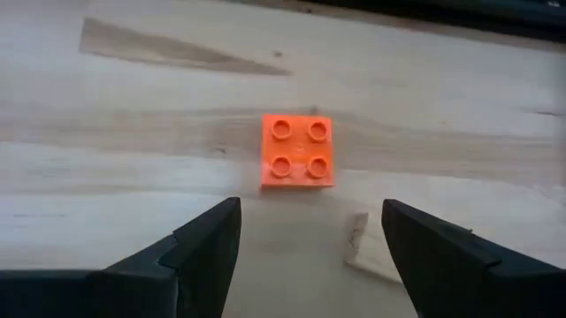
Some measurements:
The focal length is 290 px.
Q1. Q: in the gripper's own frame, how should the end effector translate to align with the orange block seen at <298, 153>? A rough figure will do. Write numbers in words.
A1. Left six millimetres; up thirteen millimetres

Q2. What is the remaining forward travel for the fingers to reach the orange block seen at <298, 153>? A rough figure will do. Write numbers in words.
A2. Twenty-four millimetres

